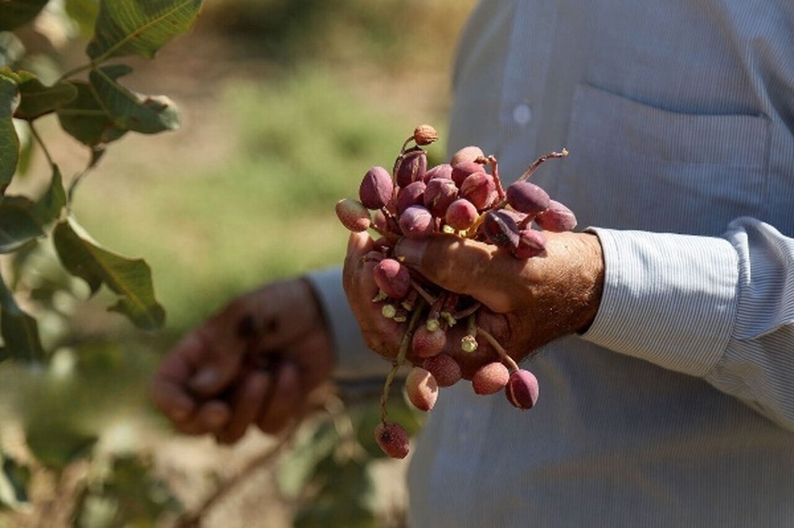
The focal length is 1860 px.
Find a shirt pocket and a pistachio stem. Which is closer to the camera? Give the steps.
Shirt pocket: at (661, 165), depth ≈ 104.5 cm
Pistachio stem: at (399, 360), depth ≈ 87.1 cm
Comparison: 87.1 < 104.5
Closer: pistachio stem
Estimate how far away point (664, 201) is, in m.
1.04
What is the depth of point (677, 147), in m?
1.04
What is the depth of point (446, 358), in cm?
87.2
